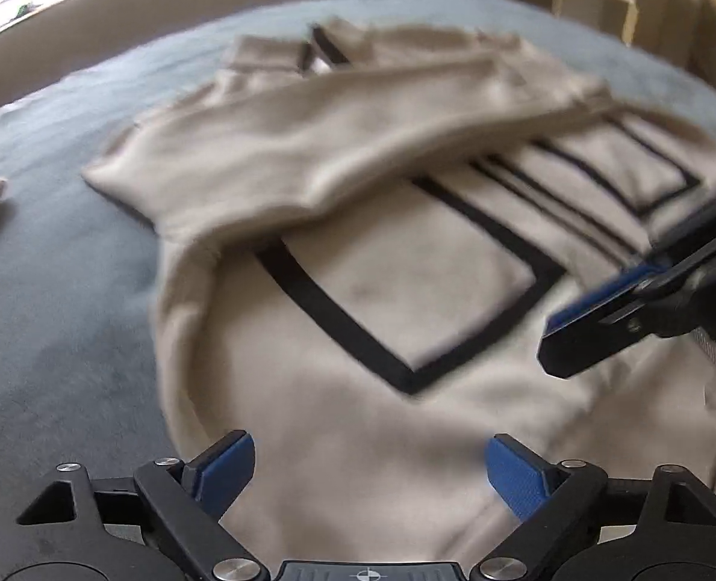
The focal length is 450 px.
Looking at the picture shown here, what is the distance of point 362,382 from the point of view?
182 millimetres

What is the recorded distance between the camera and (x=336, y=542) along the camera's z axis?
5.46 inches

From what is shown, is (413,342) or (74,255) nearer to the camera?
(413,342)

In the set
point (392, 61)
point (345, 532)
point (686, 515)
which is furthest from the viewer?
point (392, 61)

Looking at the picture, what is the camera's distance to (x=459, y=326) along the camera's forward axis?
20.2 centimetres

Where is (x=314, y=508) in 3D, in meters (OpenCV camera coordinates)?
(-0.016, 0.077, 0.148)

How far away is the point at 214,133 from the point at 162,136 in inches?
1.66

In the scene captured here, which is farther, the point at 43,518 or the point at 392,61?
the point at 392,61

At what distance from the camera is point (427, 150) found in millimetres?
275

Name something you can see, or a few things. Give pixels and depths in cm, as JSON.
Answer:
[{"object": "grey-blue bed cover", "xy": [26, 323], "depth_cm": 21.8}, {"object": "black-outlined patch pocket", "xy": [405, 299], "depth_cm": 21.4}]

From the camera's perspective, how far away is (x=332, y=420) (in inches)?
6.76

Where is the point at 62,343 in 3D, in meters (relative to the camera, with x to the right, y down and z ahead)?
(-0.160, 0.025, 0.206)

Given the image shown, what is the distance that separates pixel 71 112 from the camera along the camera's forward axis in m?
0.467

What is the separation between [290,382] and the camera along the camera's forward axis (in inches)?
7.24

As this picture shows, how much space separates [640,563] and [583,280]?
0.609ft

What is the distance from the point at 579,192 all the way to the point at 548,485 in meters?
0.231

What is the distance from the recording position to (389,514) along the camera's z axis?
145 mm

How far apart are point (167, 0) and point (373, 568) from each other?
61.63 inches
